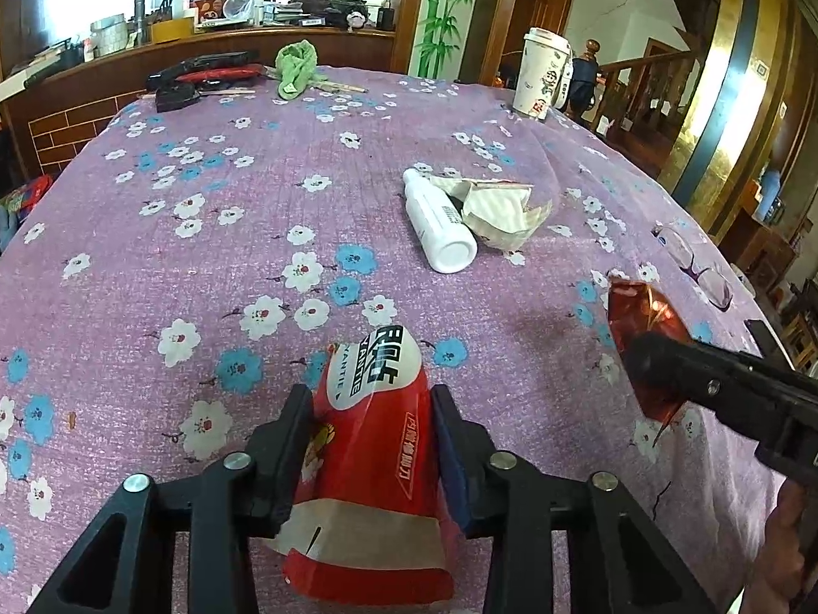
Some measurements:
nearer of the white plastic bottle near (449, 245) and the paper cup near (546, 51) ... white plastic bottle
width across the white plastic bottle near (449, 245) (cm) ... 2.8
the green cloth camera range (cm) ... 43.8
